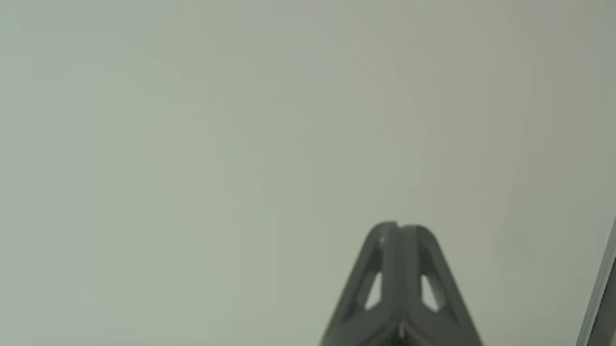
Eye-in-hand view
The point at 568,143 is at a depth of 0.684 meters.
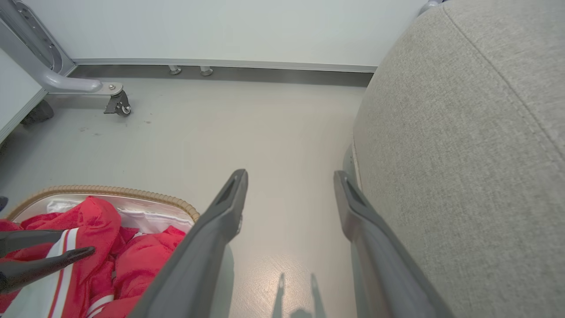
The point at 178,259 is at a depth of 0.063 meters.
